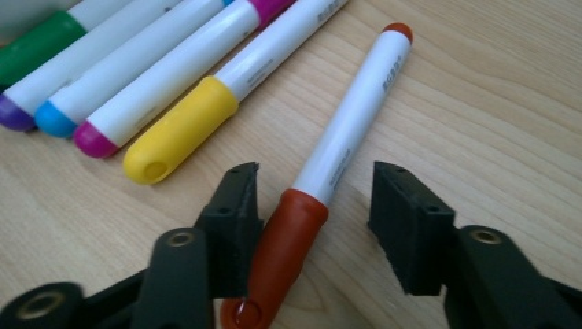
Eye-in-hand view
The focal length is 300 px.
- In this image, is the surface at (563, 30) over 0.3 m away from the camera? Write 1 for yes and 0 for no.
- 0
- What depth would a depth sensor at the camera report for the surface at (537, 165)? Roughly is fine.
- About 0.12 m.
- distance from camera to the surface at (157, 29)? Roughly is fine.
- About 0.12 m.
- What distance is the surface at (467, 95) from the camera at? Roughly is fine.
- About 0.13 m.
- depth check: the surface at (385, 34) vs the surface at (37, 299), which is farther
- The surface at (385, 34).
- What distance is the surface at (261, 202) from the camera at? Roughly is fine.
- About 0.11 m.
